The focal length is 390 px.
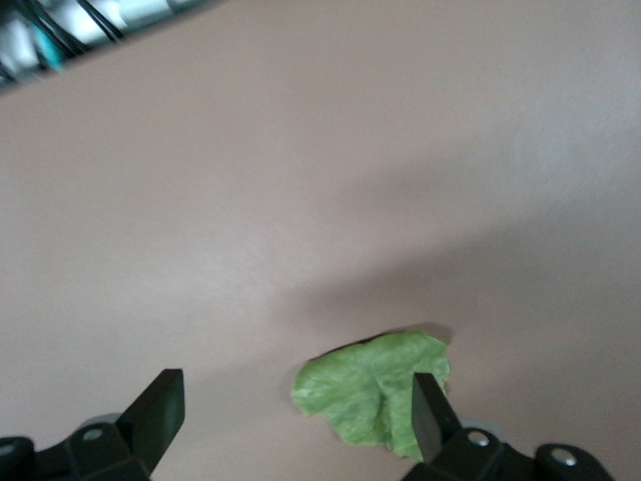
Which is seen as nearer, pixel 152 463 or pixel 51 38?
pixel 152 463

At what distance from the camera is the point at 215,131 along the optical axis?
0.930 ft

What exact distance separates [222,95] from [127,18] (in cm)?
9.5

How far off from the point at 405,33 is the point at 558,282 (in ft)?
0.68

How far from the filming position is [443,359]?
0.911 ft

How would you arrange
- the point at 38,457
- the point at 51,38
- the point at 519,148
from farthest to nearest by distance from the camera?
the point at 51,38
the point at 519,148
the point at 38,457

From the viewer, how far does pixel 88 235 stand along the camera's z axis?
292 mm

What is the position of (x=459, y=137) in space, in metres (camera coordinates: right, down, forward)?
(0.096, -0.076, 0.275)

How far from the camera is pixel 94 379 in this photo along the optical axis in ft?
0.97

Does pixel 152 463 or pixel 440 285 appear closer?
pixel 152 463

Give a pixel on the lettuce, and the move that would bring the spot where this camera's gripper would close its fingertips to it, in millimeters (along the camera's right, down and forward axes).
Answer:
(376, 396), offset (48, 46, 113)

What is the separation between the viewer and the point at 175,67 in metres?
0.28

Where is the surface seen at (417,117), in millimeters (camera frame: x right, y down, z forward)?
(67, -91, 276)

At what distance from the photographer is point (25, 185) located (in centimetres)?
29.3

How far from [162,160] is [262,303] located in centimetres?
12.9

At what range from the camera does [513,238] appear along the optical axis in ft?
0.90

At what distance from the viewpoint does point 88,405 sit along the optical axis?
0.974ft

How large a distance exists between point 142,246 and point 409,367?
0.701 feet
